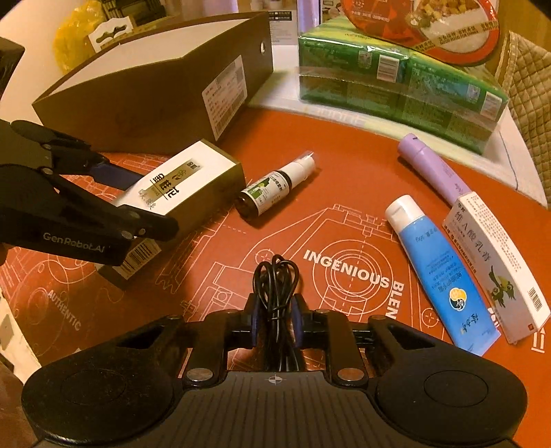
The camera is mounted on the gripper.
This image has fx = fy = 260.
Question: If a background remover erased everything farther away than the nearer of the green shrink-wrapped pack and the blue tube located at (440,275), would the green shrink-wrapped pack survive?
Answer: No

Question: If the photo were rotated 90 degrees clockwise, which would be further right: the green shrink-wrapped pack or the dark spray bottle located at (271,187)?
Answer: The green shrink-wrapped pack

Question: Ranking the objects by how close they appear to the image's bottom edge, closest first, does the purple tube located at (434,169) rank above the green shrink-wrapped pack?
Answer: Yes

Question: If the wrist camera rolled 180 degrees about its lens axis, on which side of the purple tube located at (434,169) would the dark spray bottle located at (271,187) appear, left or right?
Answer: Right

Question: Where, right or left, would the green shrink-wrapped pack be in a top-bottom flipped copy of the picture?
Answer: Right

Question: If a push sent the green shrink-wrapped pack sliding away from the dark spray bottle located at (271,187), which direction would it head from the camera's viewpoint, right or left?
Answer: Right

